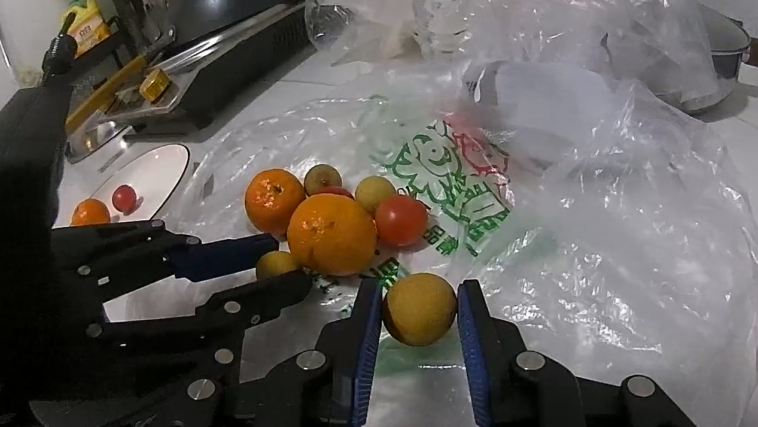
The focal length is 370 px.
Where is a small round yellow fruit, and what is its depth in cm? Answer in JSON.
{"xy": [419, 309], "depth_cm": 11.3}
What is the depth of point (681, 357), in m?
0.09
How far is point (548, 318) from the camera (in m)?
0.12
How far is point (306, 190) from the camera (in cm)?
22.4
